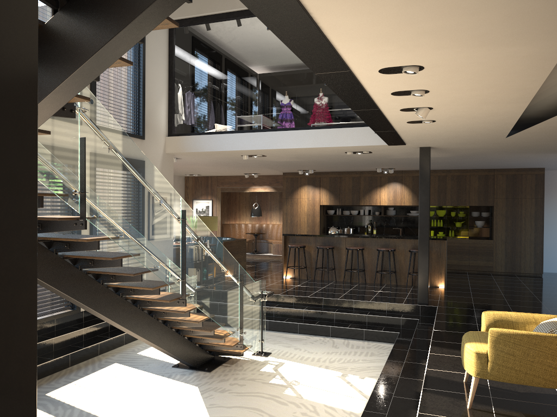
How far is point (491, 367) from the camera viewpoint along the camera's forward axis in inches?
150

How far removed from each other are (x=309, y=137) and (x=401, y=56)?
5.09 metres

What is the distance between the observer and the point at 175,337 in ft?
19.5

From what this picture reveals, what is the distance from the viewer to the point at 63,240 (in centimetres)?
411

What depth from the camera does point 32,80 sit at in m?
0.96

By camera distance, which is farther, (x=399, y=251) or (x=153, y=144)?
(x=399, y=251)

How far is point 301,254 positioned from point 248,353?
4218 mm

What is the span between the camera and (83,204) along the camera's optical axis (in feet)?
12.1

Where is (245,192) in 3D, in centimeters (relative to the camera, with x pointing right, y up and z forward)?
(-117, 79, 1685)

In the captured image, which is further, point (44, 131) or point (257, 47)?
point (257, 47)

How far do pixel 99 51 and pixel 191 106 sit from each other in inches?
1226

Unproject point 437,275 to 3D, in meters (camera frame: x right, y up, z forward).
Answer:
(3.33, -1.26, 10.09)

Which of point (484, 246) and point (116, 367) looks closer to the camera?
point (116, 367)

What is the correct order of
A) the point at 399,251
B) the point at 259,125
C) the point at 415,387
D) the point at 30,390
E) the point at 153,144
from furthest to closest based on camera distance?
1. the point at 259,125
2. the point at 399,251
3. the point at 153,144
4. the point at 415,387
5. the point at 30,390

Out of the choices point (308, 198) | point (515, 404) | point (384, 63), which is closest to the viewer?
point (384, 63)

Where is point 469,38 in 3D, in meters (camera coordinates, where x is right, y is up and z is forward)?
(1.20, 1.12, 3.04)

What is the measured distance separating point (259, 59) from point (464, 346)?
3138 cm

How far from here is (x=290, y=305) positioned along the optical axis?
8.94 m

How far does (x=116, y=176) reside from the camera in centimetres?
410

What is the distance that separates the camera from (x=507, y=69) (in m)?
3.71

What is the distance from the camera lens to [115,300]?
16.0 feet

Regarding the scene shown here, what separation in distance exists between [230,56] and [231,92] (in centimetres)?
245

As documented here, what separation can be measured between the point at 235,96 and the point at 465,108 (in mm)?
29052
